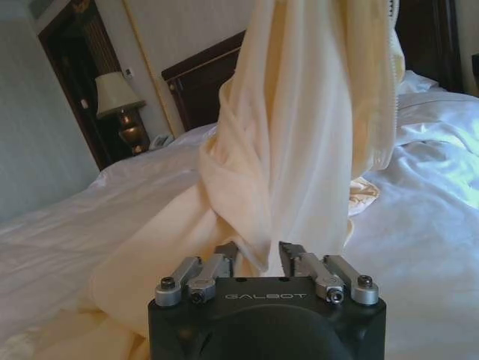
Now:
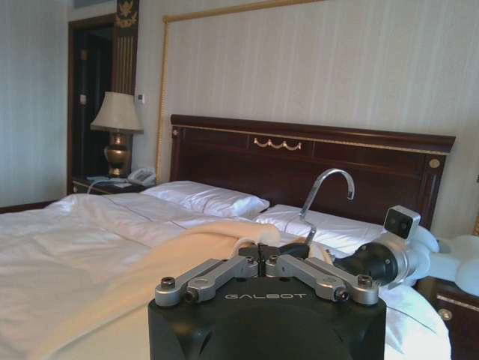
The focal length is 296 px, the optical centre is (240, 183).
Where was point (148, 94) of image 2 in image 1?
[134, 65]
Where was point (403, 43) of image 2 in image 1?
out of view
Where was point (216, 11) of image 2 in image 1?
out of view
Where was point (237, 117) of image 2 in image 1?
[221, 41]
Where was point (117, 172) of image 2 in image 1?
[138, 149]
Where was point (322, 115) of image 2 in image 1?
out of view
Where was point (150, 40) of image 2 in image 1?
[112, 11]
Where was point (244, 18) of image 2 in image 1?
out of view
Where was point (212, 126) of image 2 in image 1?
[202, 62]
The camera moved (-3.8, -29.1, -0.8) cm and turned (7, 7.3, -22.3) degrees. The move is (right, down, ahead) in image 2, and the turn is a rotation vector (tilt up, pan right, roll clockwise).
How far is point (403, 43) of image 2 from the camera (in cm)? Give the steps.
Same point in image 1: out of view, so can't triangulate
Depth by eye ≈ 160.0 cm
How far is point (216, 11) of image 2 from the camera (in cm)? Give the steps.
Same point in image 1: out of view, so can't triangulate
Depth by eye ≈ 219.8 cm
